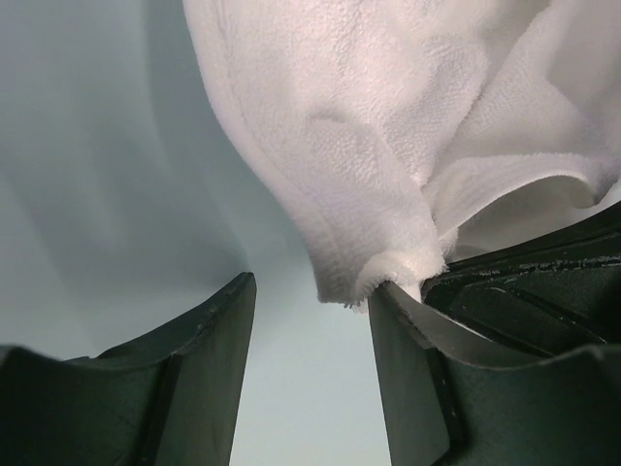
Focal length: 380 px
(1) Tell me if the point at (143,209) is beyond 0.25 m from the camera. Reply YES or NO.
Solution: NO.
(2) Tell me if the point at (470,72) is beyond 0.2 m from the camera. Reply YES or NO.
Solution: NO.
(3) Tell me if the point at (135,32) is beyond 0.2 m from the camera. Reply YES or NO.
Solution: NO.
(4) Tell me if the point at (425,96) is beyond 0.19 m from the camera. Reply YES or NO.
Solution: NO.
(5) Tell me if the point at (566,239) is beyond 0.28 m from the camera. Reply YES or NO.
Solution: NO.
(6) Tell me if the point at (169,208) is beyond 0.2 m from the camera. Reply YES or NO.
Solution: NO.
